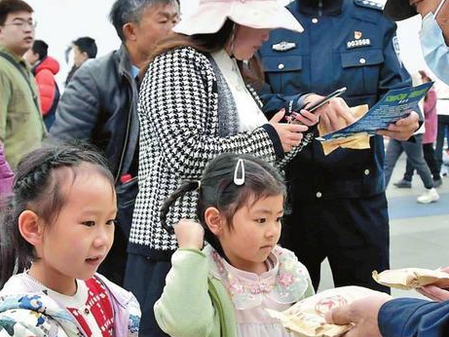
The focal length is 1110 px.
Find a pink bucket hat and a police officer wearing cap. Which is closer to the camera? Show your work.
Pink bucket hat: at (238, 1), depth ≈ 332.8 cm
Police officer wearing cap: at (311, 75), depth ≈ 384.3 cm
Depths: 332.8 < 384.3
Answer: pink bucket hat
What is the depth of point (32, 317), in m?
2.426
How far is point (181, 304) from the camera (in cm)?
284.3
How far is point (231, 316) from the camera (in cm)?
294.2
